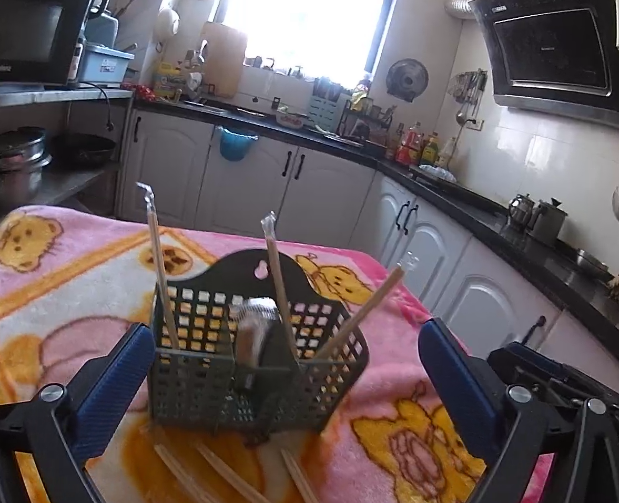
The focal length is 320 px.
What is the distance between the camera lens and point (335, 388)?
0.909 feet

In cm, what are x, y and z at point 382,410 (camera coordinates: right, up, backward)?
(9.1, -19.3, -35.4)

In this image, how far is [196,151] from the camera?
4.686 feet

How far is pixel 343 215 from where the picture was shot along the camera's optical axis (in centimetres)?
168.4

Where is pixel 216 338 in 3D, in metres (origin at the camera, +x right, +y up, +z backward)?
(-0.085, -0.082, -0.286)

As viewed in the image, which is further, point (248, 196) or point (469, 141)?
point (469, 141)

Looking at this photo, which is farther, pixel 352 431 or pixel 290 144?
pixel 290 144

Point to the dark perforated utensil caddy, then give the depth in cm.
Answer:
(250, 366), 22.8 cm

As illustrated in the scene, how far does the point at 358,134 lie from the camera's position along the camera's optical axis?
6.312ft

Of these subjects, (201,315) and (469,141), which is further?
(469,141)

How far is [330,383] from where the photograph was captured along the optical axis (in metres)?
0.27

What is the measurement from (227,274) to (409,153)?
1753mm

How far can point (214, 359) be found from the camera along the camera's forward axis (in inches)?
8.50

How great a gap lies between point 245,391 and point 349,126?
1.94 m

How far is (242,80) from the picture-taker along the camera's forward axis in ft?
5.99

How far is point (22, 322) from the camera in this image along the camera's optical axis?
0.845 feet

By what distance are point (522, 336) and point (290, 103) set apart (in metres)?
1.83

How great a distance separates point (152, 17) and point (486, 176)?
79.96 inches
